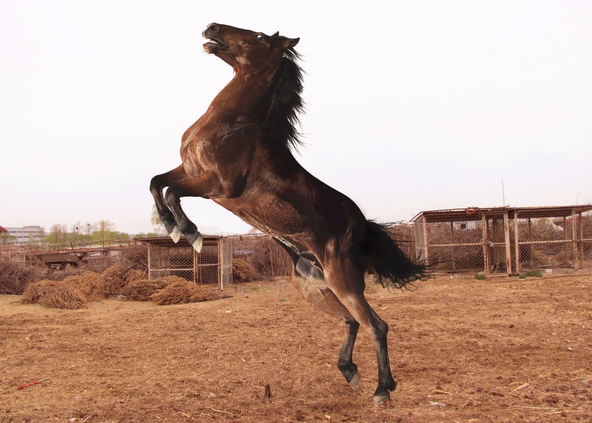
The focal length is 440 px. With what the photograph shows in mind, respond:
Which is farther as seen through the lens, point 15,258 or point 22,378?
point 15,258

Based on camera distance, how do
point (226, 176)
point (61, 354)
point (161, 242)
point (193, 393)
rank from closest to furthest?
point (226, 176)
point (193, 393)
point (61, 354)
point (161, 242)

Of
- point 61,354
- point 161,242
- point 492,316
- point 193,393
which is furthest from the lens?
point 161,242

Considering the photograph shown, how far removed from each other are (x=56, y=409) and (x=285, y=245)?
103 inches

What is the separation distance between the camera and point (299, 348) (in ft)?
20.5

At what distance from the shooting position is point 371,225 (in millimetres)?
3801

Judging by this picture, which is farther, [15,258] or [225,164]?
[15,258]

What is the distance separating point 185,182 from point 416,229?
1497 centimetres

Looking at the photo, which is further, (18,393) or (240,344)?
(240,344)

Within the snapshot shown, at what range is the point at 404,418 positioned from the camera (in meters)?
3.57

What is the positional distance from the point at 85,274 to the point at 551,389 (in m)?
14.4

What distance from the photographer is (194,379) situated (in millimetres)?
4898

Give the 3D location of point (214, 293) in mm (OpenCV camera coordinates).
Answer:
(-2519, 2555, 13492)

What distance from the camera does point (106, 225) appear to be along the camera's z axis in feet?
232

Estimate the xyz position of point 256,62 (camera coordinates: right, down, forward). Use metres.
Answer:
(-0.29, -1.08, 3.17)

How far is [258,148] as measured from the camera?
124 inches

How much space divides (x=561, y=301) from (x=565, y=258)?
984 centimetres

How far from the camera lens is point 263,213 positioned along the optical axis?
315cm

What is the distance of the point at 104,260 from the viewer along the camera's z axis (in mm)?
18641

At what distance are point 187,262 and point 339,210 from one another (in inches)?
551

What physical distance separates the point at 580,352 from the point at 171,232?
5366 mm

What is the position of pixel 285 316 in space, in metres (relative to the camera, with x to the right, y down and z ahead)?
(-0.21, 2.23, 9.19)

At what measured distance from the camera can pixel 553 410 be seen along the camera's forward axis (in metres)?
3.66
